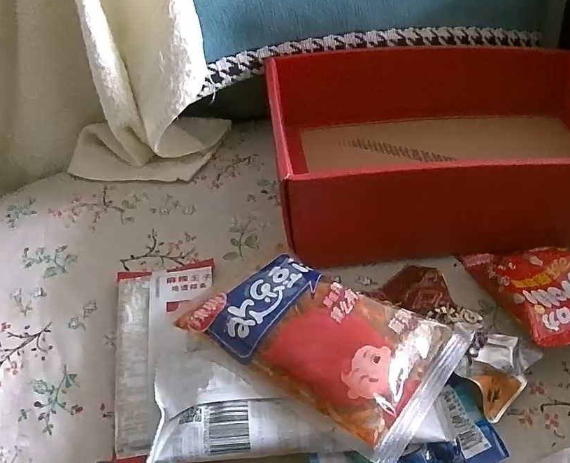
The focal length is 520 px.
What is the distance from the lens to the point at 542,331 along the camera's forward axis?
0.245 metres

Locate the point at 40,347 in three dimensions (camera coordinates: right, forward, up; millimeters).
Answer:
(-151, 291, -65)

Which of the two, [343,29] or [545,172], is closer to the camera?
[545,172]

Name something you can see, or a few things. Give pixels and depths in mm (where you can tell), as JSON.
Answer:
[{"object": "clear red-and-blue bag", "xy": [326, 353]}, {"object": "white towel", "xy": [11, 38], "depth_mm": 346}, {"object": "red packet", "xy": [553, 297], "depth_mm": 266}, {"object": "empty red box", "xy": [487, 206], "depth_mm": 290}, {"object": "silver packet", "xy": [221, 416], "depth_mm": 218}]

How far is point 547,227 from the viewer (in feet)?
0.994

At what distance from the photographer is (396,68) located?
41.7cm

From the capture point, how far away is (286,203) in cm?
28.3

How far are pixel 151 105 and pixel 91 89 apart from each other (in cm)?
7.5

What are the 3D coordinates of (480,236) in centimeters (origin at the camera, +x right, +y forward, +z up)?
(11.9, 30.5, 0.1)

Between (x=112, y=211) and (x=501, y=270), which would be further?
(x=112, y=211)

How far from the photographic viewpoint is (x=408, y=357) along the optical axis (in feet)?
0.741

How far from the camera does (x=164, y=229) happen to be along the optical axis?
1.178 feet

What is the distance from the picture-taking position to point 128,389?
0.254 metres

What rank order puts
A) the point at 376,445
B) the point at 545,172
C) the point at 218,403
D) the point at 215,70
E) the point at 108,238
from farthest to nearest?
the point at 215,70
the point at 108,238
the point at 545,172
the point at 218,403
the point at 376,445

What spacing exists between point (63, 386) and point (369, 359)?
173mm

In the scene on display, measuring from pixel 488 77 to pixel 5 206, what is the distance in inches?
16.85

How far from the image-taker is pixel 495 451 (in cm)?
21.7

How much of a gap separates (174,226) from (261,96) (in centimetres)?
15.1
